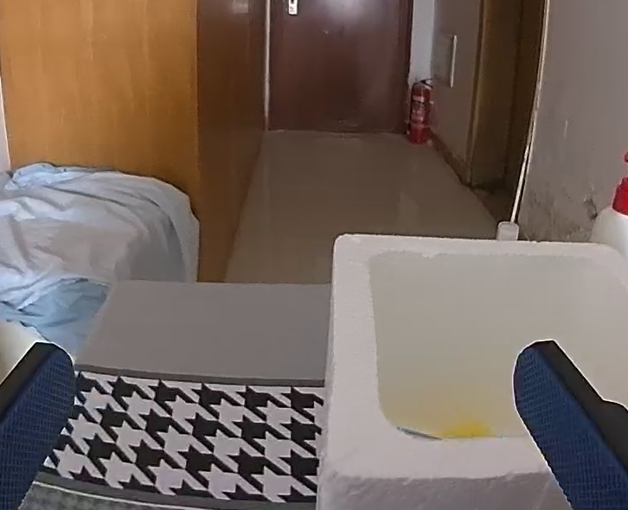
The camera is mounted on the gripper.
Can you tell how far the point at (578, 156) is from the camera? 1.73 metres or so.
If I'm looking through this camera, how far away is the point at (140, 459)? I'd estimate 0.35 metres.
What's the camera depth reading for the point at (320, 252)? The camera is 2.25 metres from the point at (320, 252).
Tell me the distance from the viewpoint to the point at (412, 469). 0.16 metres or so.
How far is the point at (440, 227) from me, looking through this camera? Depth: 2.51 metres.
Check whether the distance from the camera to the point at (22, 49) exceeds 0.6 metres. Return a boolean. True
